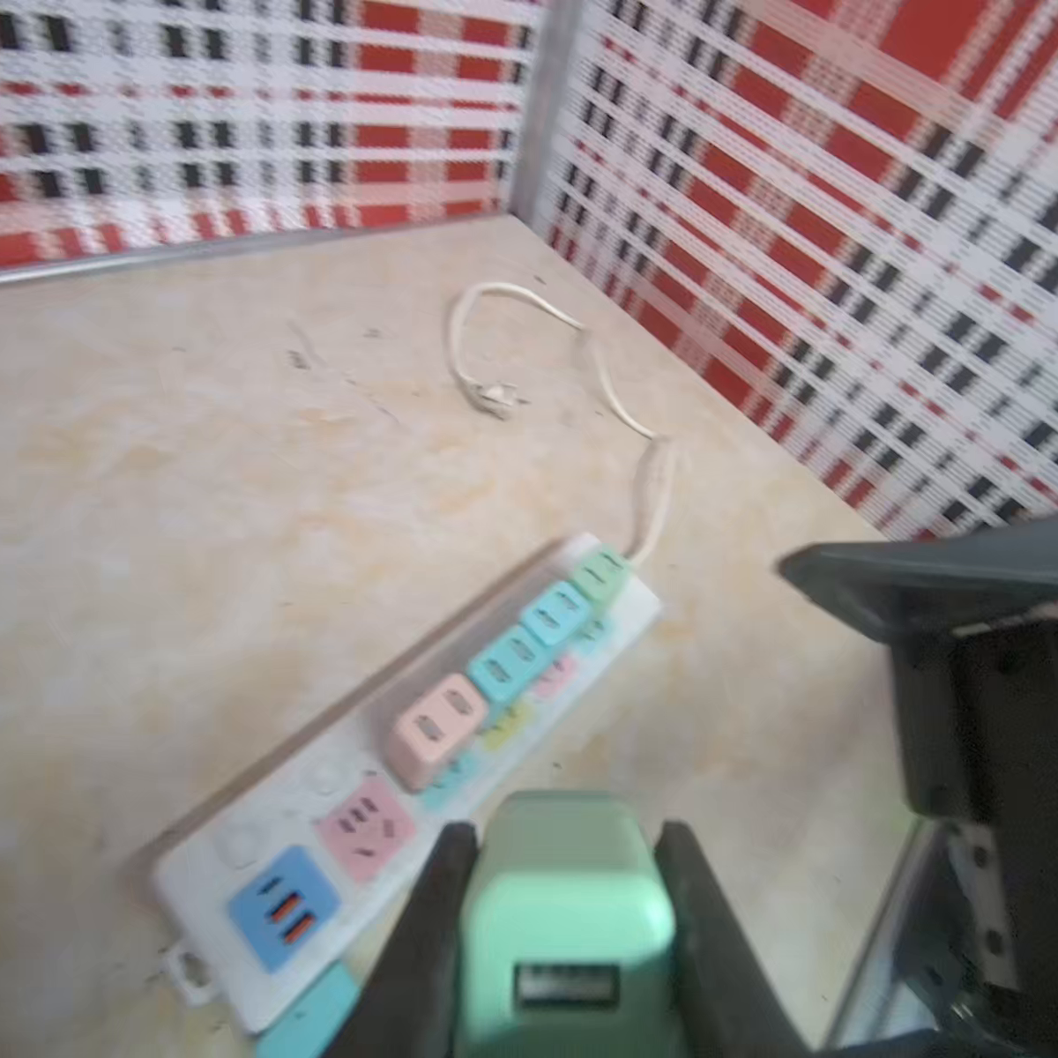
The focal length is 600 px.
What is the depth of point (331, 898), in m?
0.26
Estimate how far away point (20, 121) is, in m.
0.45
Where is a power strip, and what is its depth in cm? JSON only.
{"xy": [291, 868], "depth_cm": 26.2}
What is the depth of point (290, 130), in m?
0.59
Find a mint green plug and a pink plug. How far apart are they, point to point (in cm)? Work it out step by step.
Mint green plug: at (567, 920), depth ~ 7.3 cm
Pink plug: at (438, 725), depth ~ 27.4 cm
Difference in the image plane ~ 7.1 cm
Depth difference = 27.4 - 7.3 = 20.1 cm
Distance = sqrt(difference in the image plane**2 + depth difference**2) = sqrt(7.1**2 + 20.1**2) = 21.3 cm
